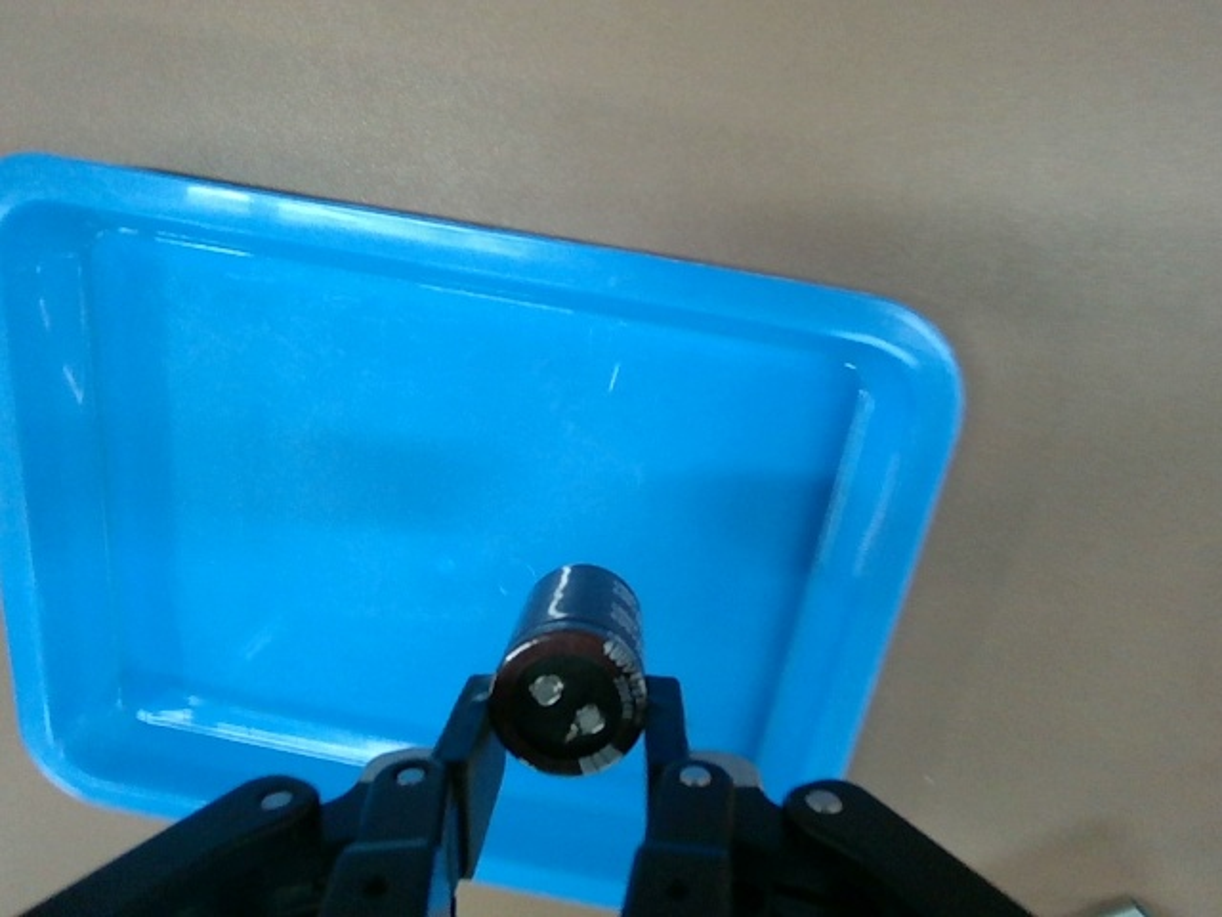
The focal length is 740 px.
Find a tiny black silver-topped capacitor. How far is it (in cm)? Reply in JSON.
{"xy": [566, 705], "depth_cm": 14.8}
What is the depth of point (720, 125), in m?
0.241
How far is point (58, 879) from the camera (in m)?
0.374
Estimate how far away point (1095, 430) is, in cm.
26.4
